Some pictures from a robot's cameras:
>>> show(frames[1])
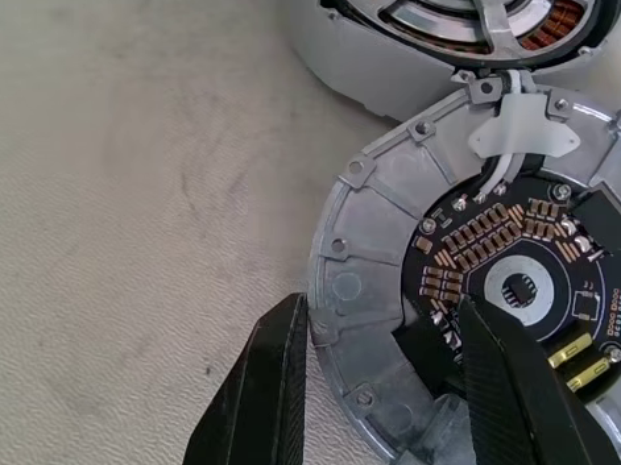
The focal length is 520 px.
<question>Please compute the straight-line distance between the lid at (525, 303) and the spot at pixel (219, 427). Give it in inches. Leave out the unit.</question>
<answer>3</answer>
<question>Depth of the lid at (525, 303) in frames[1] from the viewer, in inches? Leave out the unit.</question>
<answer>5</answer>
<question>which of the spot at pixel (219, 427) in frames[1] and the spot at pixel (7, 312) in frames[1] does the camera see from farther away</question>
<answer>spot at pixel (7, 312) in frames[1]</answer>
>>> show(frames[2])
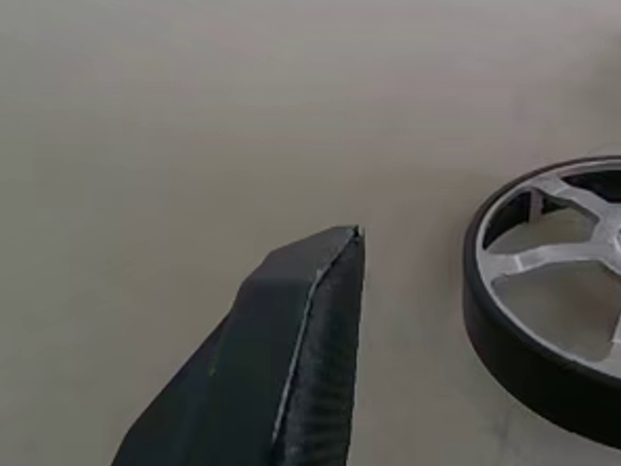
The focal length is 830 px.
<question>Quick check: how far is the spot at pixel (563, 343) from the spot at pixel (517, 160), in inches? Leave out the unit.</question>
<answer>3</answer>
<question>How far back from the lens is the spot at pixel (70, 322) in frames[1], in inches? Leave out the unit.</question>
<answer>5</answer>
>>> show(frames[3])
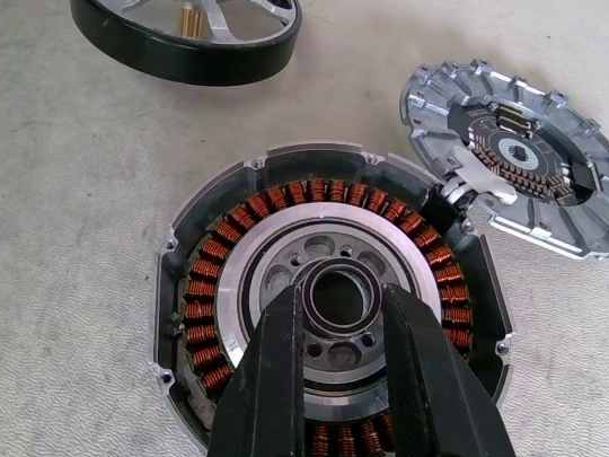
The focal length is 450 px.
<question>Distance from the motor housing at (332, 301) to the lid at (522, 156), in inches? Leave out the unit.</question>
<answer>4</answer>
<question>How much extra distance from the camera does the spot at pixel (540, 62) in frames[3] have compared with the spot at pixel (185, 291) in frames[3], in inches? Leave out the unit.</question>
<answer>3</answer>
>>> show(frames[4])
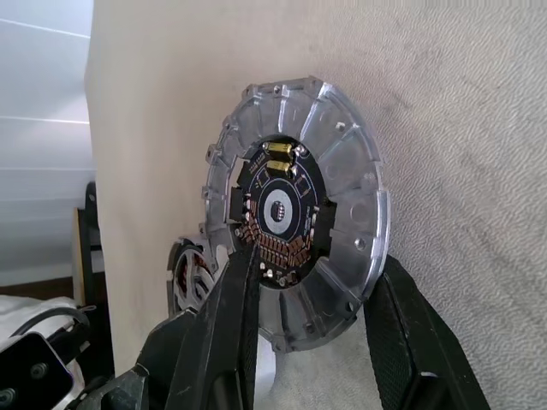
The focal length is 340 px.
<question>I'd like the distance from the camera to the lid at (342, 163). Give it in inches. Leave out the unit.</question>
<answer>3</answer>
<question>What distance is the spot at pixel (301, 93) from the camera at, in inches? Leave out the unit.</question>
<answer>4</answer>
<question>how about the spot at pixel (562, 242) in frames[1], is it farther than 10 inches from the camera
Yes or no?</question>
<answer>No.</answer>
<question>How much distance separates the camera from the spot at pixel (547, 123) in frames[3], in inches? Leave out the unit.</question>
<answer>7</answer>
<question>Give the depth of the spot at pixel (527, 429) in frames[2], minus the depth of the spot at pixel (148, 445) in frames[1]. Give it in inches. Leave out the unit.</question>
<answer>2</answer>
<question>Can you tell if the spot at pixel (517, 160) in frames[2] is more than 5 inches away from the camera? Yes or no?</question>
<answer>Yes.</answer>
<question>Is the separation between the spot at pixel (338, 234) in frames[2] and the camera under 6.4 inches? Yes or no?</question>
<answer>Yes.</answer>
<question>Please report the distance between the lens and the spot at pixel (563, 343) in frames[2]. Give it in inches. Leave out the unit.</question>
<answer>7</answer>
